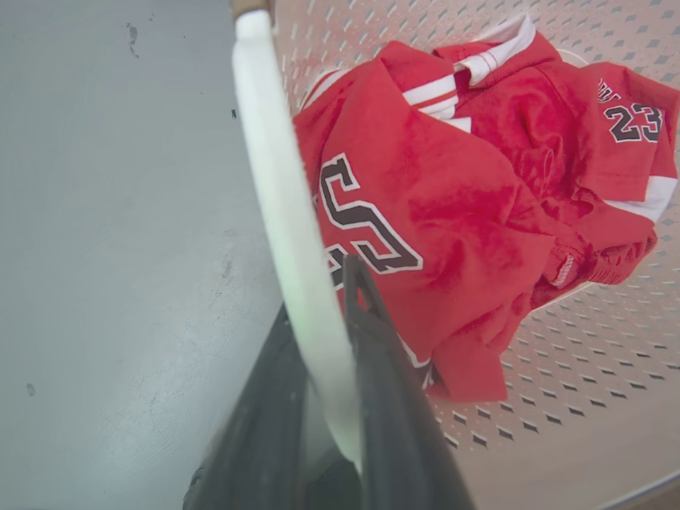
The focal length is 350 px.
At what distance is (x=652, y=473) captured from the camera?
21.4 cm

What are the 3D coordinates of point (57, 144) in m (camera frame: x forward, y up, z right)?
(0.365, 0.119, -0.306)

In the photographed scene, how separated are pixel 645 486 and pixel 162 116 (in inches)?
20.56

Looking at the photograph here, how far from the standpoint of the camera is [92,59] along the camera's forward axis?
379mm

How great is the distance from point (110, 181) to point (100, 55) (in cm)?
15.3

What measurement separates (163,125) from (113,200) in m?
0.098

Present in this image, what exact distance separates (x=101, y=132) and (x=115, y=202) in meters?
0.085

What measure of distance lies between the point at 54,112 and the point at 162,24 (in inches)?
6.15

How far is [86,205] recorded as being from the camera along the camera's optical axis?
1.173 ft

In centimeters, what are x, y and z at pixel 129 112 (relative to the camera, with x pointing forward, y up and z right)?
(37.8, 15.9, -23.4)

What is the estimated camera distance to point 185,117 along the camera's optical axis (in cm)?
38.0

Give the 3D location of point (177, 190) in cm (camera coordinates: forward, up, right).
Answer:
(36.7, 6.9, -17.3)

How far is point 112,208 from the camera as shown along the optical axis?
1.179 feet

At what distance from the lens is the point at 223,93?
0.382m

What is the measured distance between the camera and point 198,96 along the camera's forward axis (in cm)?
38.4

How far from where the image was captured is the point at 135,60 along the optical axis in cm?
38.3

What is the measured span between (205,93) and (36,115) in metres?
0.187

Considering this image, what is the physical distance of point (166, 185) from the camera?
1.206ft
